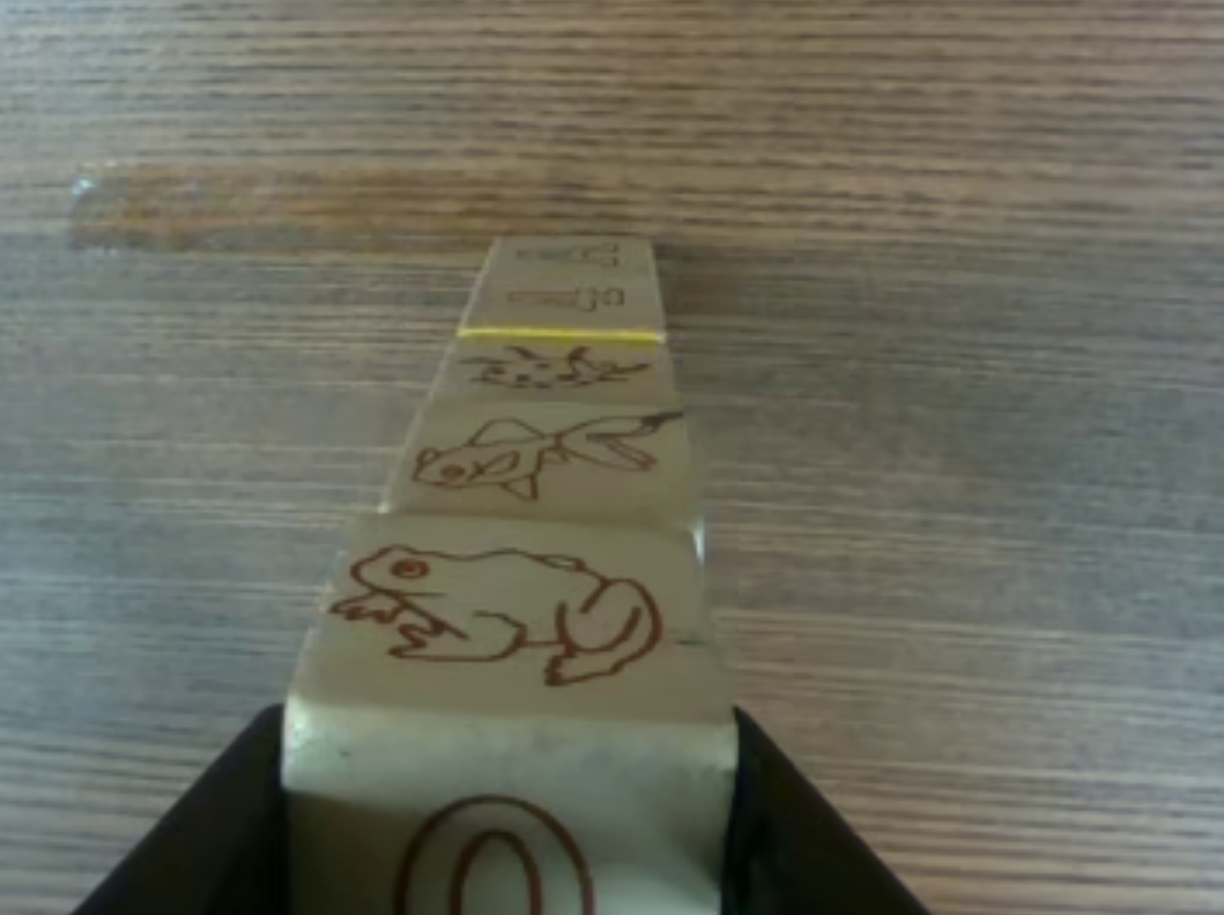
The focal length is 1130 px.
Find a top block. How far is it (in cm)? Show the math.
Position in the image: (566, 285)
Endpoints: (476, 289), (657, 289)
Span in the image = 657 - 476 = 181 px
Real span ≈ 2.8 cm
Distance from the camera = focal length * real span / span in the image = 1130 * 2.8 / 181 = 17.5 cm
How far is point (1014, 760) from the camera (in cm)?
24.5
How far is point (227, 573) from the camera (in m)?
0.25
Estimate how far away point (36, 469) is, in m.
0.24
